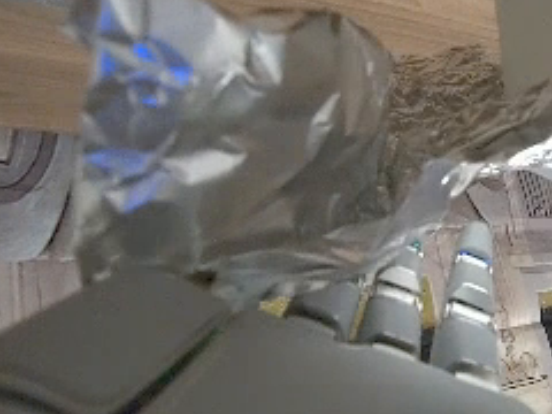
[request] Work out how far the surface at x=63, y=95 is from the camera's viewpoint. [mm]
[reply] 566
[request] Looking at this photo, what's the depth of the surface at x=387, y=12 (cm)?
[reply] 40.8
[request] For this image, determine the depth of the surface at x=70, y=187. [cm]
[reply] 67.0
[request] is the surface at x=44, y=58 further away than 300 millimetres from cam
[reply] yes
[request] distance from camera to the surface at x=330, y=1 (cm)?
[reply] 39.9
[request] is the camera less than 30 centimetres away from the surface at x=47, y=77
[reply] no
